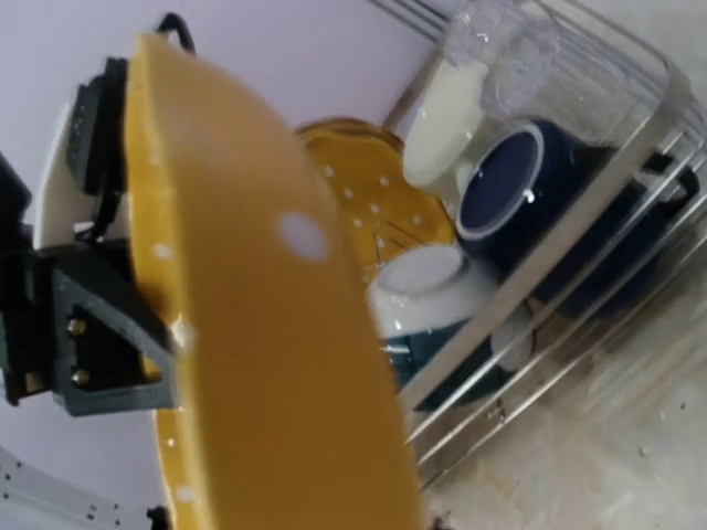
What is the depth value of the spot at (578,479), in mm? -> About 298 mm.
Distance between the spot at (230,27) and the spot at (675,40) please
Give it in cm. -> The distance is about 57.7 cm.
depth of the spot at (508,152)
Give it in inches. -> Its depth is about 11.4 in.
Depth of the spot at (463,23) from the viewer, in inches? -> Estimated at 16.7 in.
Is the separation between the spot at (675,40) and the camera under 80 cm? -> yes
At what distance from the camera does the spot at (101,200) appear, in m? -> Looks like 0.238 m.
